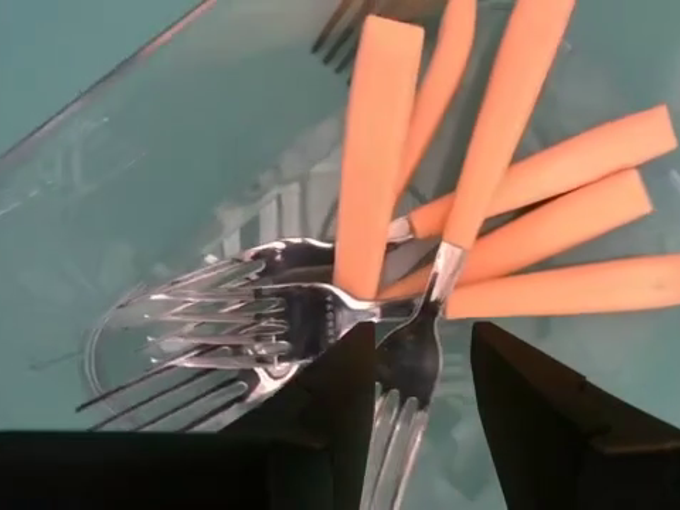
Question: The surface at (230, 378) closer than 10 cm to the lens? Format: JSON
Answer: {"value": false}

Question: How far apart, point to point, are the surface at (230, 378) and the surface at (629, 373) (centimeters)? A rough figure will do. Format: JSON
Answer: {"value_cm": 15}

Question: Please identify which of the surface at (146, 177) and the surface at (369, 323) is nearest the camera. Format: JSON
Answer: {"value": "surface at (369, 323)"}

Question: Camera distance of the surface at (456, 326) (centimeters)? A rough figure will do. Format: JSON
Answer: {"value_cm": 17}

